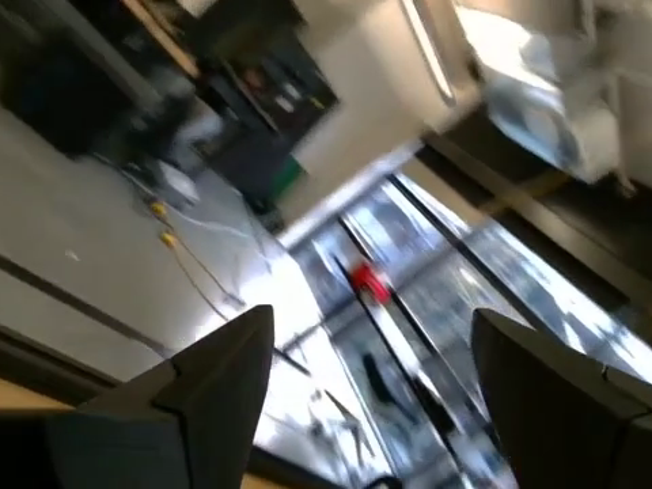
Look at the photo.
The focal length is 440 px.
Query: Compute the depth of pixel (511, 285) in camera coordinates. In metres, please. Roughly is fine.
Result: It's roughly 4.02 m from the lens.
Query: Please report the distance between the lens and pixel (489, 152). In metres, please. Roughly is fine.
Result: It's 4.73 m away.
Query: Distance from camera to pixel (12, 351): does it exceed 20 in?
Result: No
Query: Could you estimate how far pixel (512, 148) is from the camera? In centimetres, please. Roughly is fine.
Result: That's 460 cm.
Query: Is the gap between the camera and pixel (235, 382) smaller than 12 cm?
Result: Yes
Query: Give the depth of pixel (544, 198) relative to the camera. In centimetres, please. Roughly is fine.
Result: It's roughly 414 cm from the lens.
